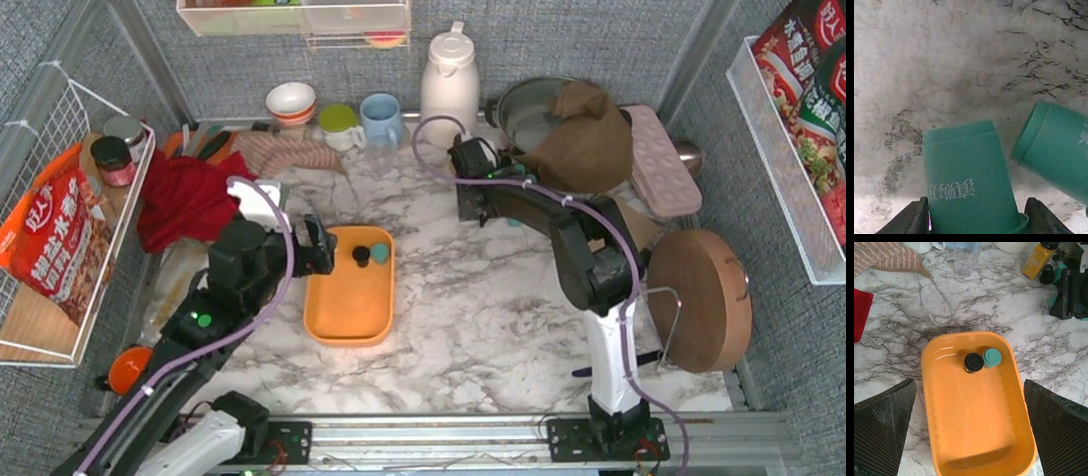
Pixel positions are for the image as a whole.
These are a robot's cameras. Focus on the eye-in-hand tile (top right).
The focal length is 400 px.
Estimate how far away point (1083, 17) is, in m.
0.147
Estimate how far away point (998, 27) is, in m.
0.146
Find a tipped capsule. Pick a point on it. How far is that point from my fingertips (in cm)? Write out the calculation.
Where the fingertips would meet: pixel (967, 211), depth ≈ 14.9 cm
Tipped capsule: pixel (965, 176), depth ≈ 12.7 cm
Ahead = object depth − fingertip depth = 12.7 − 14.9 = -2.2 cm
Right of the fingertips ≈ 0.0 cm
Down from the fingertips ≈ -1.4 cm
Total distance = √(ahead² + right² + down²) = √((-2.2)² + 0.0² + (-1.4)²) = 2.6 cm
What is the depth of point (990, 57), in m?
0.148
